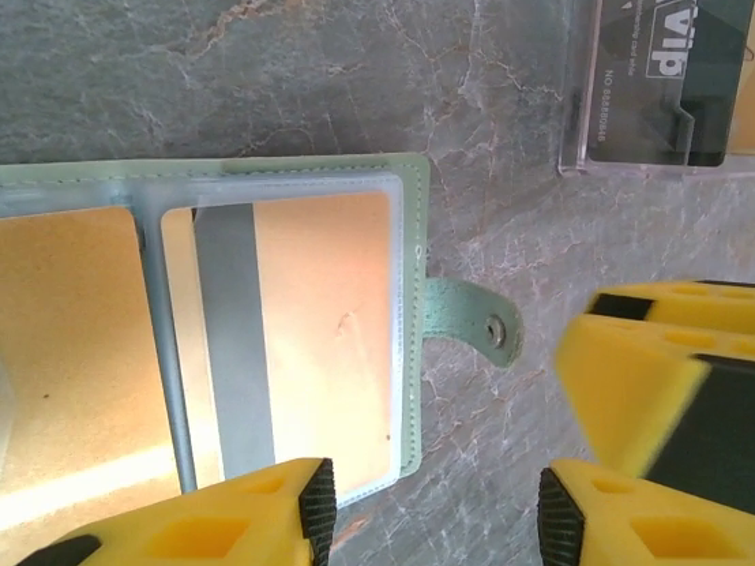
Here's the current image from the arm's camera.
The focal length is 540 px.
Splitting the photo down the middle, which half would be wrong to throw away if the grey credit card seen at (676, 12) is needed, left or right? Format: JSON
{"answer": "right"}
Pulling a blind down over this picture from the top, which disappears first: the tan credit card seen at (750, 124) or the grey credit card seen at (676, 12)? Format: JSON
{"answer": "the grey credit card"}
